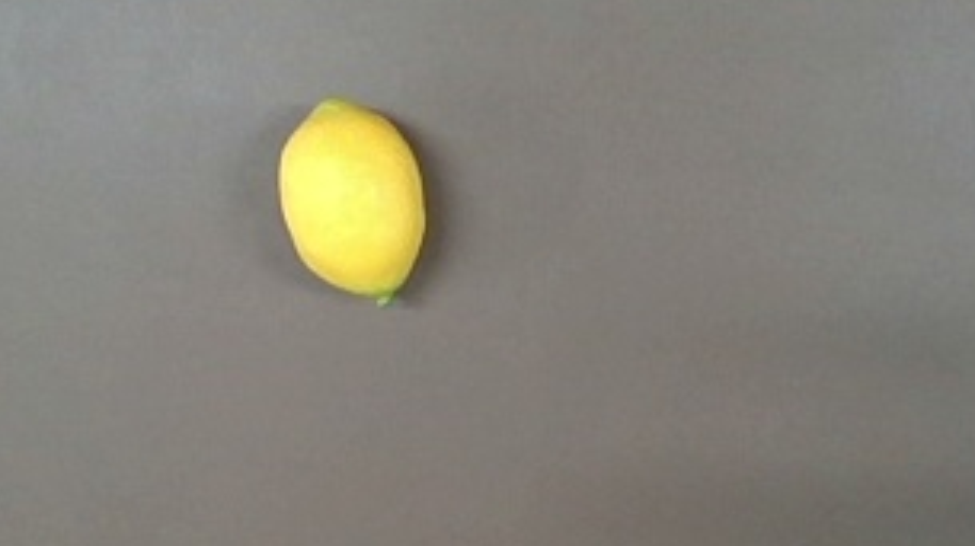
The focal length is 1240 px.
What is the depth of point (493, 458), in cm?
59.9
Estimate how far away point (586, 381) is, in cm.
59.3
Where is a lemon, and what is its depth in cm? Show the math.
Position in the image: (353, 196)
Edges: (351, 103), (351, 292)
Apparent span = 292 - 103 = 189 px
Actual span ≈ 8.3 cm
Depth = focal length * actual span / apparent span = 1240 * 8.3 / 189 = 54.5 cm
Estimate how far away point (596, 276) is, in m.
0.59
